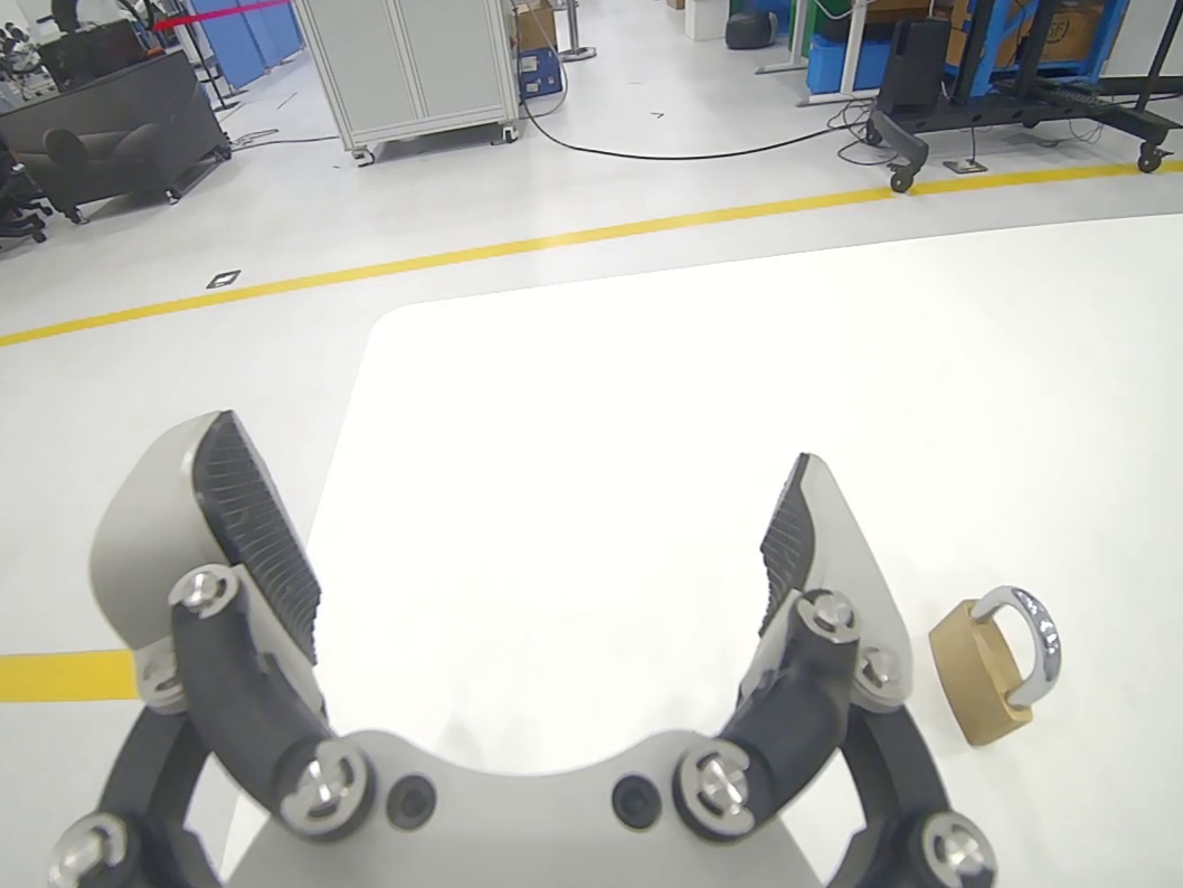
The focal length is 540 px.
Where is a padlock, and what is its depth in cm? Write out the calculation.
Pixel: (991, 663)
Opposite edges: (970, 601), (1030, 722)
Apparent size = sqrt((1030 - 970)**2 + (722 - 601)**2) = 135 px
Real size ~ 4.5 cm
Distance = focal length * real size / apparent size = 540 * 4.5 / 135 = 18.0 cm
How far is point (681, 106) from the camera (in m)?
2.875
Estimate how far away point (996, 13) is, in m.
2.025
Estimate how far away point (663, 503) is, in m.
0.298
